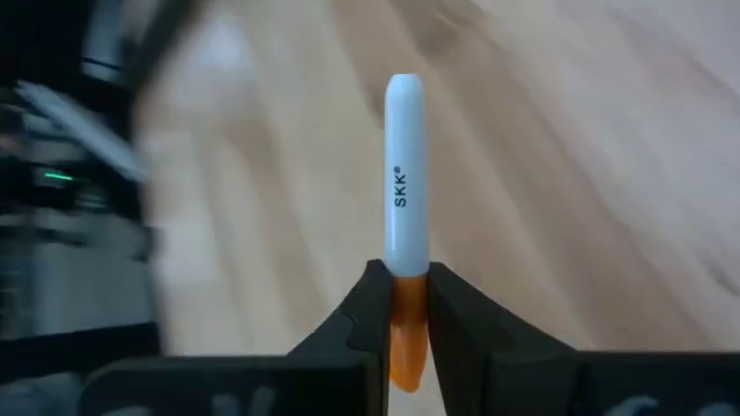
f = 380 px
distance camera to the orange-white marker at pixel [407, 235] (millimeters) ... 98
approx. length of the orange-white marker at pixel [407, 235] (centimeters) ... 8.4
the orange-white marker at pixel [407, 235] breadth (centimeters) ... 1.1
